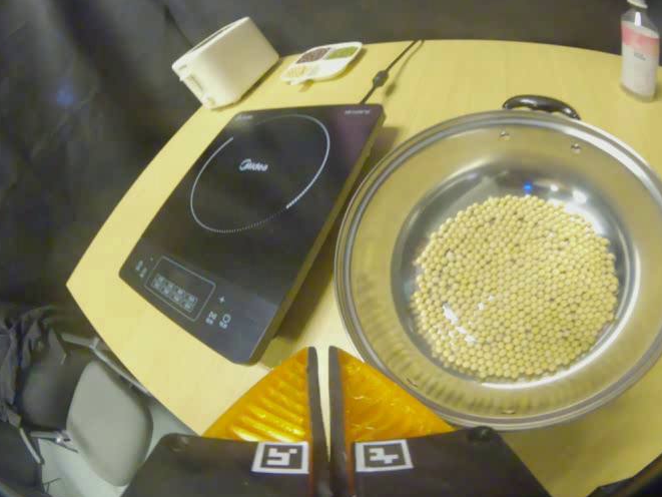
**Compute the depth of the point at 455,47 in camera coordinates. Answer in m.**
0.461 metres

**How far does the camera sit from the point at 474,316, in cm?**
24.6 centimetres

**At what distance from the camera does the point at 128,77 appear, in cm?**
61.6 centimetres

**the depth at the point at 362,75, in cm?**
49.9 centimetres

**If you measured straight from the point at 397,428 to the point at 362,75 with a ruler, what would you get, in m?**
0.588 metres

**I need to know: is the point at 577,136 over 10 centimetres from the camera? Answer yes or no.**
yes

